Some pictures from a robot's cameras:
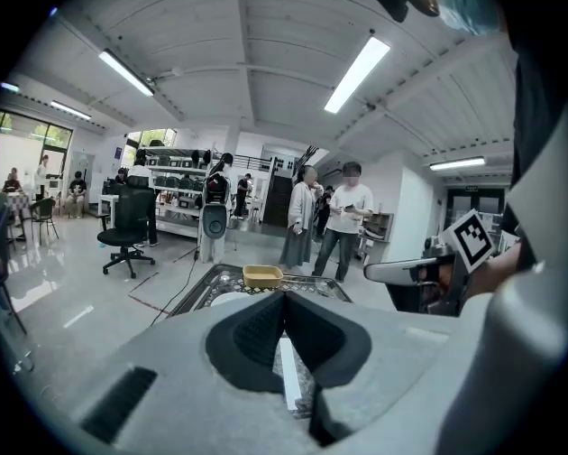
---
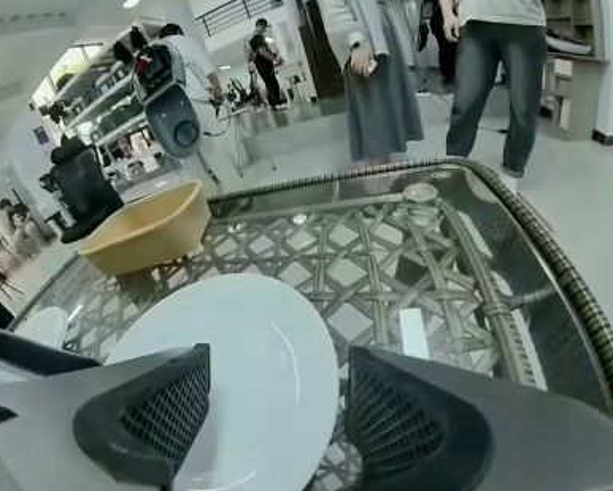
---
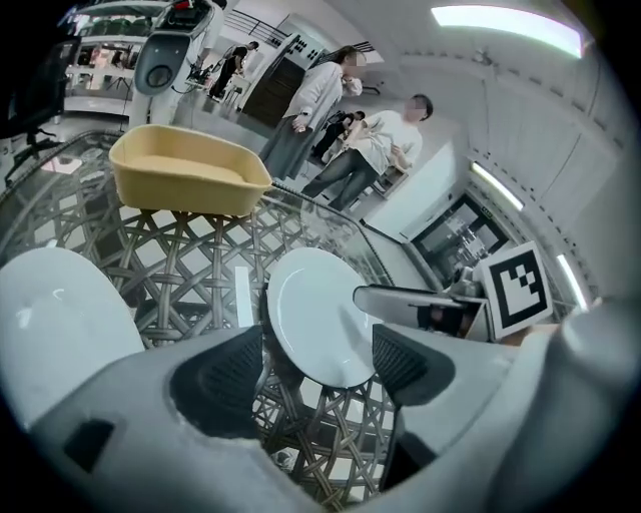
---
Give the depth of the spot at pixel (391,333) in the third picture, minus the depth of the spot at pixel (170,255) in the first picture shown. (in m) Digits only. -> -1.64
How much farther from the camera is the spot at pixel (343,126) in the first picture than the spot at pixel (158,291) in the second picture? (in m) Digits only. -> 2.11
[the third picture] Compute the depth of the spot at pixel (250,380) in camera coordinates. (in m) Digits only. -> 0.06
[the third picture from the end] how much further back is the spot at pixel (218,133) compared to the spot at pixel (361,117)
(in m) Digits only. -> 2.32
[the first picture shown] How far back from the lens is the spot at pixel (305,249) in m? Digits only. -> 1.74
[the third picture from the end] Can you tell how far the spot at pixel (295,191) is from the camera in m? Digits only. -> 1.64
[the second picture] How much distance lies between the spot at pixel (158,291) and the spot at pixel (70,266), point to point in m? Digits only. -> 0.28
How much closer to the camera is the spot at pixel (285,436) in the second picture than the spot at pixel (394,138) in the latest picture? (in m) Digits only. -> 0.88
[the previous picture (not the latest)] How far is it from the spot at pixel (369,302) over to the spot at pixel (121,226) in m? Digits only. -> 0.34
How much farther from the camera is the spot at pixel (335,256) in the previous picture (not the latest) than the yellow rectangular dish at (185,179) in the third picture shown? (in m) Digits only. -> 0.10
